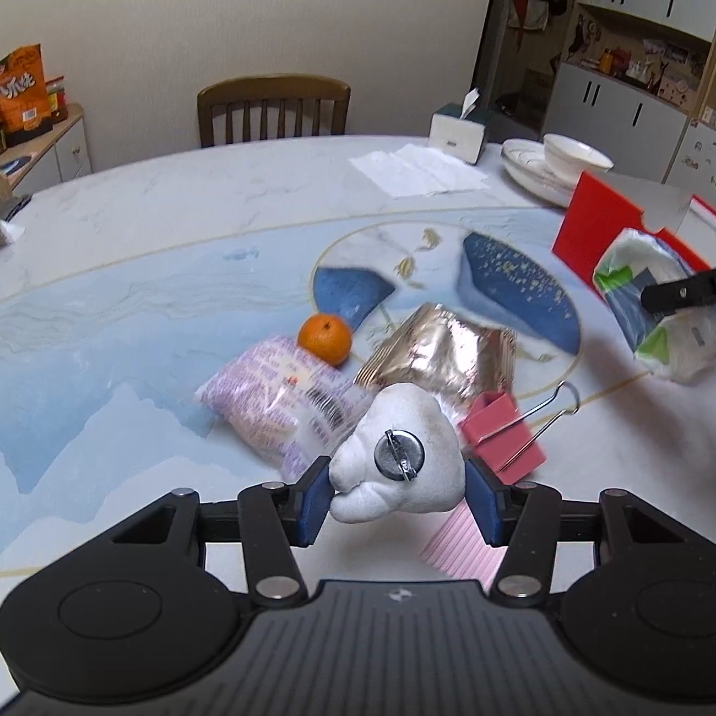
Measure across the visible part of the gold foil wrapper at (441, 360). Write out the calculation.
Physical size ≈ 9.2 cm
Opposite edges: (388, 338), (511, 389)
Size in pixels = √((511 - 388)² + (389 - 338)²) = 133 px
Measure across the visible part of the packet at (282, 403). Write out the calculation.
Physical size ≈ 6.3 cm
Opposite edges: (246, 442), (321, 361)
Size in pixels = √((321 - 246)² + (442 - 361)²) = 110 px
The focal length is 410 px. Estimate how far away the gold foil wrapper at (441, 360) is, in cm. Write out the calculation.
Depth = focal length × physical size / size in pixels = 410 × 9.2 / 133 = 28.4 cm
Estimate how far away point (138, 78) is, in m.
0.776
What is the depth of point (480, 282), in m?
0.382
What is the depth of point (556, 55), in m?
2.045
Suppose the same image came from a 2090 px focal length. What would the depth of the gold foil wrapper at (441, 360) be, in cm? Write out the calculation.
Depth = focal length × physical size / size in pixels = 2090 × 9.2 / 133 = 144.6 cm
